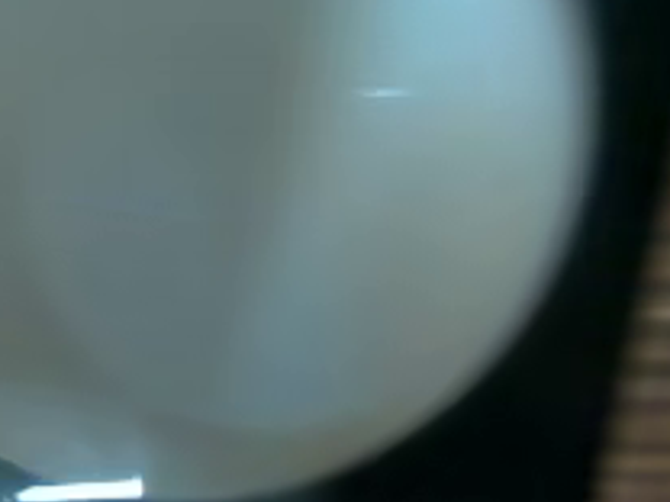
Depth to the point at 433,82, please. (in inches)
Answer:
It's 3.2 in away.
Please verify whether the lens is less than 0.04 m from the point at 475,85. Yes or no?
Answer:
no
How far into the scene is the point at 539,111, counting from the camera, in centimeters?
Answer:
Depth: 8.4 cm.
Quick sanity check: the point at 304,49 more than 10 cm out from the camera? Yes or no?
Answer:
no
